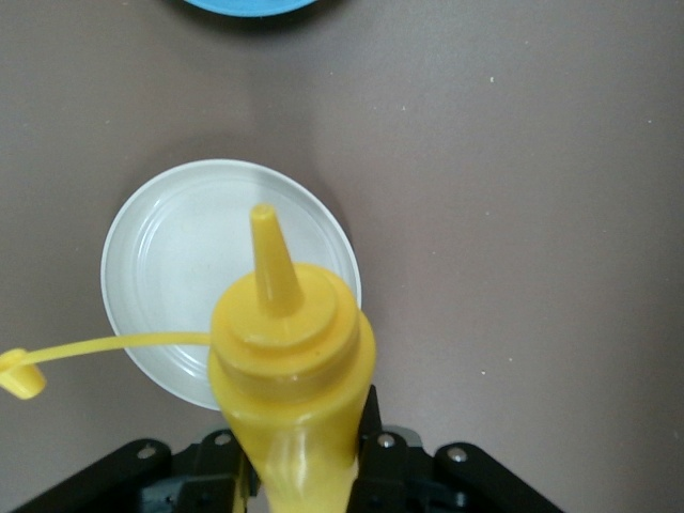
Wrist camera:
Question: Quick one: the yellow sauce bottle near [291, 354] or the surface at [539, 221], which is farther out from the camera?
Answer: The surface at [539, 221].

Question: I'd like the distance from the camera to the surface at [456, 368]. (in m) No need to be exact.
Answer: Around 0.35 meters.

Question: Find which of the surface at [546, 472] and the surface at [490, 151] lies farther from the camera.
Answer: The surface at [546, 472].

Question: Is the surface at [342, 390] nearer the camera than the surface at [204, 231] is? Write 1 for yes and 0 for no.
Answer: 1

